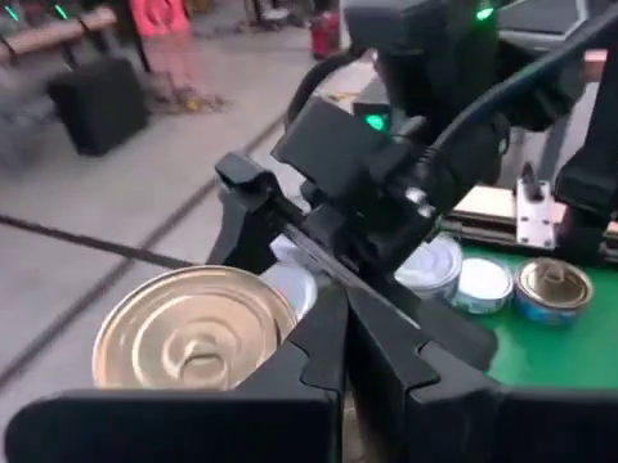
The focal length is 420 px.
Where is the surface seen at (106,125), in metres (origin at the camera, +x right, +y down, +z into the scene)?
(-1.468, -0.768, 3.011)

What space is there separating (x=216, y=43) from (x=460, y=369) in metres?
5.583

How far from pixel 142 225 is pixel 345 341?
2.415m

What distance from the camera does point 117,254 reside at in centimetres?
212.1

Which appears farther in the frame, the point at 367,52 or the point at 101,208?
the point at 101,208

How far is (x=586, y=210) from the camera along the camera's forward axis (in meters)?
0.550

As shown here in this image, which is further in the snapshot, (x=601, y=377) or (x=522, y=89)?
(x=601, y=377)

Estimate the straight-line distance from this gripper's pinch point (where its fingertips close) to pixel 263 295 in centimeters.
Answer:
2.6

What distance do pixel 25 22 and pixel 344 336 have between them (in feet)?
12.134

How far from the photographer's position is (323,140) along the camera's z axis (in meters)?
0.173

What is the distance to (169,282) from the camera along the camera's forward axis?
12.2 cm

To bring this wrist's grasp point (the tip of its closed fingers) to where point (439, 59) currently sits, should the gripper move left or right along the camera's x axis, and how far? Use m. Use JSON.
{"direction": "right", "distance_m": 0.047}

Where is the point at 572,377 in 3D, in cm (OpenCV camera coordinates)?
(29.0, 16.1, 45.2)

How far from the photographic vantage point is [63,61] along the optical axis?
3235mm

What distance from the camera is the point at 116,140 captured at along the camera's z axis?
10.267 ft

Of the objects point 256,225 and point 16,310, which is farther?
point 16,310

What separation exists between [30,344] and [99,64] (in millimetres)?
2074

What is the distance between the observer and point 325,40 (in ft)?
14.201

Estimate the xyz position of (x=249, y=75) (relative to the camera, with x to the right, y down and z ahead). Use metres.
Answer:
(-0.611, -1.592, 4.251)

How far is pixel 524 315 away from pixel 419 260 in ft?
0.790

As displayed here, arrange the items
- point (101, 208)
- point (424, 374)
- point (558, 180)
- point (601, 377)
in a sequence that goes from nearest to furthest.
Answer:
1. point (424, 374)
2. point (601, 377)
3. point (558, 180)
4. point (101, 208)

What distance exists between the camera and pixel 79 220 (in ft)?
7.885

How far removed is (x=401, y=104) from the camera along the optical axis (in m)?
0.211

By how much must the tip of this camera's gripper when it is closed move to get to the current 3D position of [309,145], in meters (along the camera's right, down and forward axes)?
(-0.010, -0.056, 0.064)

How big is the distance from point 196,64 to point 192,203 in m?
2.730

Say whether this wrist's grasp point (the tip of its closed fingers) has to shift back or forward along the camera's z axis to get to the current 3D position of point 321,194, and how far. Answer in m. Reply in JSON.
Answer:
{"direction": "forward", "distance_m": 0.099}

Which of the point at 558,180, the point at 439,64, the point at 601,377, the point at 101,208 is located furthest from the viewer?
the point at 101,208
